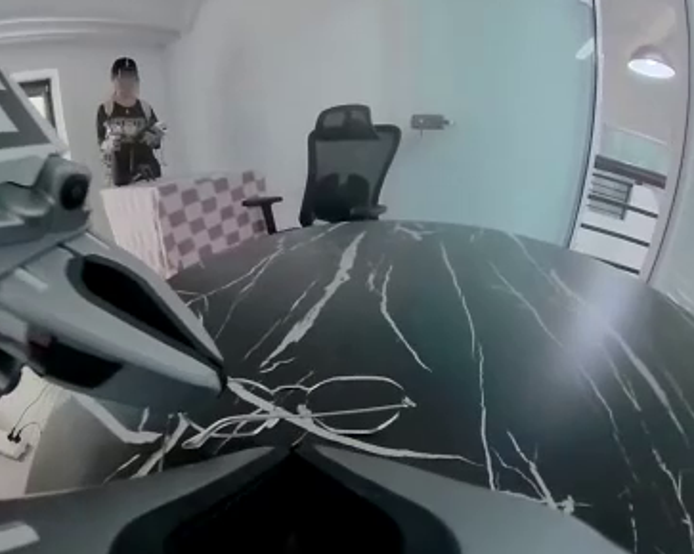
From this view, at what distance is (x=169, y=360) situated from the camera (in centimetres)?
9.9

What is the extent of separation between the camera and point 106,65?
5.550ft

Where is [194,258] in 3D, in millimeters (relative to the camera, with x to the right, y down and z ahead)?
(-710, -96, 1230)

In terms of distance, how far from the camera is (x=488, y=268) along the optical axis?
1.336ft

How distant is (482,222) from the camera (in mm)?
1556

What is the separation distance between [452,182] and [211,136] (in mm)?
1908

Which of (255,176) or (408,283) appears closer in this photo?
(408,283)

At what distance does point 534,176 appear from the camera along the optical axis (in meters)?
1.376

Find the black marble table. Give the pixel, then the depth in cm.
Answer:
(549, 360), 22.8 cm

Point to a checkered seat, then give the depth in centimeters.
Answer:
[207, 214], 123.6 centimeters

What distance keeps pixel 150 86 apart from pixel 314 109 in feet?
5.928

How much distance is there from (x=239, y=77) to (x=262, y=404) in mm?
2418

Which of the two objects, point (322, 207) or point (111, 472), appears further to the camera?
point (322, 207)

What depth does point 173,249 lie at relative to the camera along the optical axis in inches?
44.09

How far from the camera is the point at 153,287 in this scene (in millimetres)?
132

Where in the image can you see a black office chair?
[348, 157]

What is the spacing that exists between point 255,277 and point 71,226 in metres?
0.255

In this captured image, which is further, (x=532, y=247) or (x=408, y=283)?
(x=532, y=247)

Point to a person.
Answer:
(130,130)

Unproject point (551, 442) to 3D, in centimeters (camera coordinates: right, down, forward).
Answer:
(13.7, 10.2, 15.5)

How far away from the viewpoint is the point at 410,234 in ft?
1.782
